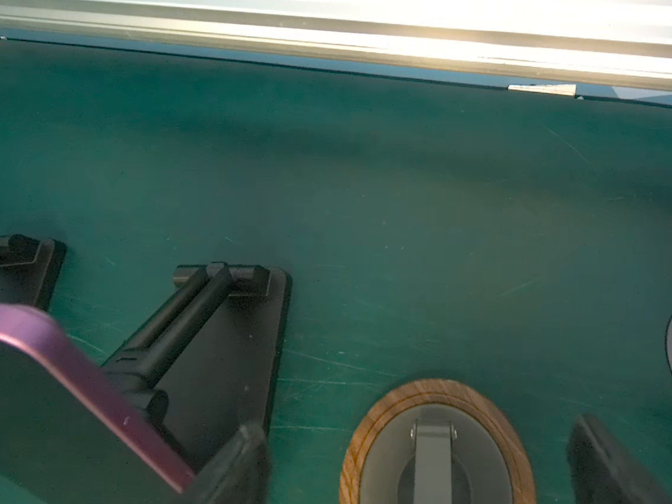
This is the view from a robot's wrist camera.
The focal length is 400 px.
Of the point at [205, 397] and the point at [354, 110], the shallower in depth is the point at [205, 397].
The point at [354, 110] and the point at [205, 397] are 7.7 inches apart.
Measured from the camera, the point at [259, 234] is 11.0 inches away.
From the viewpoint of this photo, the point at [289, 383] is 9.5 inches away.
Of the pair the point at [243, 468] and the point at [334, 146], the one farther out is the point at [334, 146].
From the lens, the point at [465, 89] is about 10.8 inches away.
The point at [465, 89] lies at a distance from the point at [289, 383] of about 8.6 inches.
